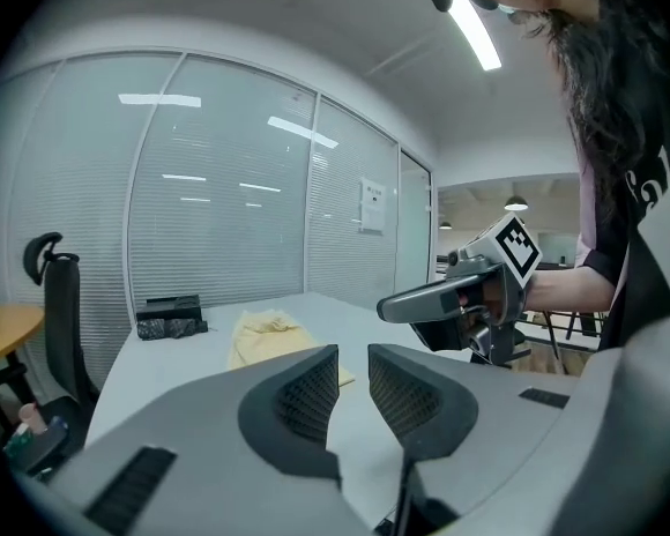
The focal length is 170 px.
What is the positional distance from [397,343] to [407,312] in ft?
1.54

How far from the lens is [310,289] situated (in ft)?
4.14

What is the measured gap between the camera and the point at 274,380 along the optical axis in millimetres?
66

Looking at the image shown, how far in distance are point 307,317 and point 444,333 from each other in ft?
2.16

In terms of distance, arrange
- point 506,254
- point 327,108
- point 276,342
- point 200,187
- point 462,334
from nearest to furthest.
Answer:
point 506,254
point 462,334
point 276,342
point 200,187
point 327,108

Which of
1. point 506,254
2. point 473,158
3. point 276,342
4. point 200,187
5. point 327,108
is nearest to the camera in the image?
point 506,254

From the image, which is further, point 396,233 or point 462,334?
point 396,233

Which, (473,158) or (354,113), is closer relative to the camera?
(354,113)

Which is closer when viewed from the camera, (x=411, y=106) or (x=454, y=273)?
(x=454, y=273)

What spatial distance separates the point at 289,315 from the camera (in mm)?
764

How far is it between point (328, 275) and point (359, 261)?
1.122 ft

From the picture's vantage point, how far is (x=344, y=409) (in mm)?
287

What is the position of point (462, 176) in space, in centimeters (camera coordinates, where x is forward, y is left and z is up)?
(195.7, -182.3, 132.9)

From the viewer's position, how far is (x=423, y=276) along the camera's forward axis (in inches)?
92.17

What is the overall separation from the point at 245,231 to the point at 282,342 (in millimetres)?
734

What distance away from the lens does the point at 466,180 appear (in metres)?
1.93

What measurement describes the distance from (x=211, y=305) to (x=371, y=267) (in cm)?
129.8

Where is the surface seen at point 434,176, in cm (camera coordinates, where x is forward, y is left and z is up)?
(226.3, -153.8, 143.5)

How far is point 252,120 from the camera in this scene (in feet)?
2.87

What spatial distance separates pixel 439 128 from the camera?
2.09 m

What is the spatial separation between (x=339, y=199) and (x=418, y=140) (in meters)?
1.77

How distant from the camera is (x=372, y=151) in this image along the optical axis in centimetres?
149.7

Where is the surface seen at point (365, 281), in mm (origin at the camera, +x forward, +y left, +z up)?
(1592, -282, -124)
